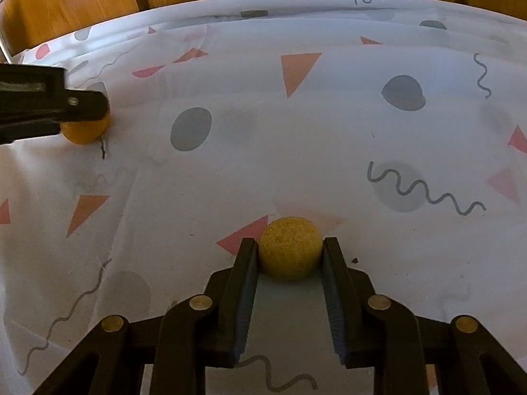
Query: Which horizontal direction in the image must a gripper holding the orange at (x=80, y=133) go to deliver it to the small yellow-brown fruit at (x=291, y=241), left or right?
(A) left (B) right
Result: B
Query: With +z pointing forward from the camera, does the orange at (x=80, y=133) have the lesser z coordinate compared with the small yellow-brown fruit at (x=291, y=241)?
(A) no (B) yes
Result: A
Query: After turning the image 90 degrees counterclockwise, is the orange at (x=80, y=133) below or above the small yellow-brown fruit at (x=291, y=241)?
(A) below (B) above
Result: A
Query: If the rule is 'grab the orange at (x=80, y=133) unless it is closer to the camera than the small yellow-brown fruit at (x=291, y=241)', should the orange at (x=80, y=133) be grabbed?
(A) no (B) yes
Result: B
